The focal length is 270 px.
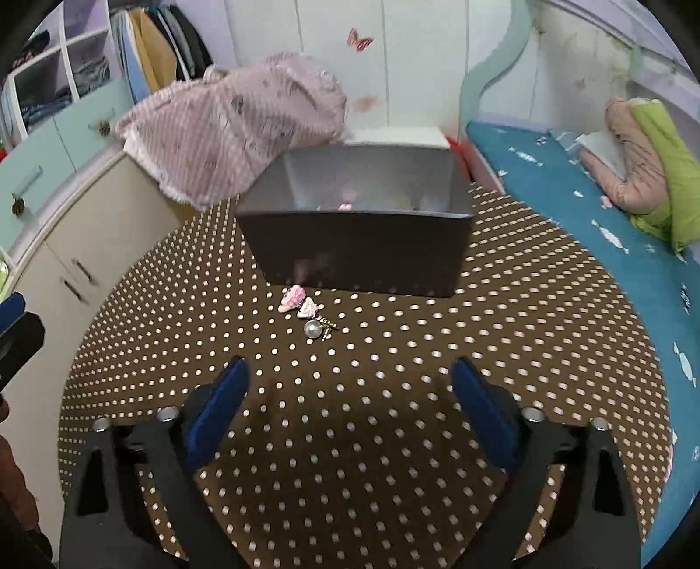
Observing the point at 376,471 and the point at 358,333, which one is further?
the point at 358,333

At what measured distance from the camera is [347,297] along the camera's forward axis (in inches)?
7.27

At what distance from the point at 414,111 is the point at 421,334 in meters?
1.372

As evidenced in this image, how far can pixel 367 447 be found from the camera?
4.77 inches

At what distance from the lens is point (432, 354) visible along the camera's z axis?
15.1cm

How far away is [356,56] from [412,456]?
1434 mm

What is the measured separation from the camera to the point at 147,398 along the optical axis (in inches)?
5.64

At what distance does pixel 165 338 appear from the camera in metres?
0.177

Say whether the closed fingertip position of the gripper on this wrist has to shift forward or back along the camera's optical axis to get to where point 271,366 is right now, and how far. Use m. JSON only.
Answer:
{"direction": "forward", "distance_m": 0.028}

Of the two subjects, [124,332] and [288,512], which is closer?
[288,512]

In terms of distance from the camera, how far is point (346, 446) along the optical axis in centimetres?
12.3

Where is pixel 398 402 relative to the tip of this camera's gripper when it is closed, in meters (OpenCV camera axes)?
(0.025, 0.027, 0.006)

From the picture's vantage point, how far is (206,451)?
0.200 feet

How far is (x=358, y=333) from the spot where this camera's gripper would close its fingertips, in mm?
38

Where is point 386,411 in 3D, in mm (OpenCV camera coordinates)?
(20, 68, 133)

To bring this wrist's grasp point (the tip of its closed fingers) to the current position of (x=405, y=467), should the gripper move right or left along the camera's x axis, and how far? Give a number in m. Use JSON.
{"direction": "right", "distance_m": 0.027}

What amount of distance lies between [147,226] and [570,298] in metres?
1.124

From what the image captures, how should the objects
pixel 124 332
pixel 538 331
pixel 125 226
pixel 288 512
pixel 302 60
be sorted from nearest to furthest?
pixel 288 512
pixel 538 331
pixel 124 332
pixel 125 226
pixel 302 60

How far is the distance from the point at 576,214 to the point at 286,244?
3.051ft

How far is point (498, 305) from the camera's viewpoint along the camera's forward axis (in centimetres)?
16.5

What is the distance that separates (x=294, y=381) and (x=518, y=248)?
7.89 inches

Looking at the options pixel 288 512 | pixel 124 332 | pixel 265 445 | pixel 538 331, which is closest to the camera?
pixel 288 512

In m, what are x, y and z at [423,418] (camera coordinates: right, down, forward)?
(0.039, 0.071, 0.127)

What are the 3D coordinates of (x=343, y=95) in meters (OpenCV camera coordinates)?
(-0.026, -0.783, 0.915)

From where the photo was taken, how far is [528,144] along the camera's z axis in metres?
0.944

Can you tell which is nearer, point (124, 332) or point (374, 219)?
point (374, 219)

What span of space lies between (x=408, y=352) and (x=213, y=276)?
0.170 m
